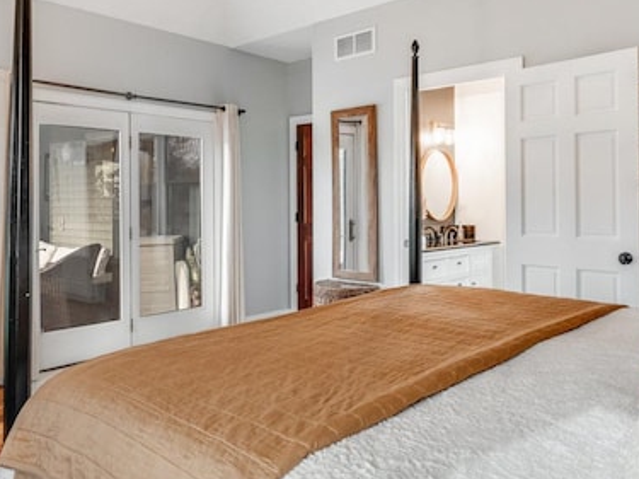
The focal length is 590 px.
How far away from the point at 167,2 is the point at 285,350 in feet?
13.1

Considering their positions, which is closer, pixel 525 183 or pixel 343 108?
pixel 525 183

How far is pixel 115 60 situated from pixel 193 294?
6.91 feet

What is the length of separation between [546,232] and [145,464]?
3.11 meters

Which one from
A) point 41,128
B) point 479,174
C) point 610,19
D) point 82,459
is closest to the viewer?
point 82,459

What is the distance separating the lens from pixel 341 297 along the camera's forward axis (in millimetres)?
4264

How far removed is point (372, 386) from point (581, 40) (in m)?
3.07

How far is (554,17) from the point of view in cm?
358

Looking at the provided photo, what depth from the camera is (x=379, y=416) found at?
1059mm

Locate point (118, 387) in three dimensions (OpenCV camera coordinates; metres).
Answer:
(-0.42, 0.31, 1.23)

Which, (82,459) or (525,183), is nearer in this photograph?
(82,459)

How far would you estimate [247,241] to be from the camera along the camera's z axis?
5.65m

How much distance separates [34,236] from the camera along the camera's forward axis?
3.96m

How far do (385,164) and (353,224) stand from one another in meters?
0.55

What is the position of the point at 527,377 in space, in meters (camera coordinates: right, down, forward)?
(0.44, 0.29, 1.32)

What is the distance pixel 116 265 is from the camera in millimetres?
4591

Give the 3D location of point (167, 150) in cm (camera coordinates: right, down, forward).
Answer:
(-131, -76, 493)

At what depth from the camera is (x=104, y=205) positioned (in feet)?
14.7

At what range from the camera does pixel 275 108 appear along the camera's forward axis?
590 centimetres

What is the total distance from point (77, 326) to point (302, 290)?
2367mm

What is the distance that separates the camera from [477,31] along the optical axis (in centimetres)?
391

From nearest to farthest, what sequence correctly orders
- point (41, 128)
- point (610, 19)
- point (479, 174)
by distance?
point (610, 19) → point (41, 128) → point (479, 174)

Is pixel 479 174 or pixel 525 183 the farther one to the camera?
pixel 479 174
